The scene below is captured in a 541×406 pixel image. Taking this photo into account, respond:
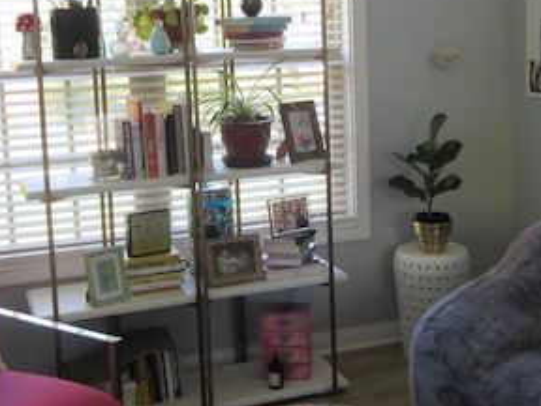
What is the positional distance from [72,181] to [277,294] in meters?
1.15

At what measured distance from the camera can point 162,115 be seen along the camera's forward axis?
326 cm

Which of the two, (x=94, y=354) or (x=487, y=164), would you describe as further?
(x=487, y=164)

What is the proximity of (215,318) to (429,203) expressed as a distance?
1.09m

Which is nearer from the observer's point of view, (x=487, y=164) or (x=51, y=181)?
(x=51, y=181)

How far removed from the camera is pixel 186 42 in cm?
320

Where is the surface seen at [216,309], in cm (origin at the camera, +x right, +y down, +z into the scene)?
(-23, 46, 388)

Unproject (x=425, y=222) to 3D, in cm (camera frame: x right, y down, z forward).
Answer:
(69, 9, 389)

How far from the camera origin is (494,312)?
3.05m

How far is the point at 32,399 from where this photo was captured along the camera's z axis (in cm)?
267

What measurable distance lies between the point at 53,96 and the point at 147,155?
565mm

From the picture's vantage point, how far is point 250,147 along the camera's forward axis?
337 cm

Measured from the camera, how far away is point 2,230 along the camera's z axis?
3596 mm

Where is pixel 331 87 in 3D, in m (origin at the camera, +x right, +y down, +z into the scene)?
(0.28, -0.54, 4.00)

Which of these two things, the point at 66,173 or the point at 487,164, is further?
the point at 487,164

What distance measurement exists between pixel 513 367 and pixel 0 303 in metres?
2.01

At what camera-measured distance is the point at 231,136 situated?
338 centimetres

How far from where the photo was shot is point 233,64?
3.67 metres

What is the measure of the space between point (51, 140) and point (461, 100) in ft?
6.27

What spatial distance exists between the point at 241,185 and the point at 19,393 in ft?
4.97

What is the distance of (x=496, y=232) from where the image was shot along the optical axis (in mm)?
4324
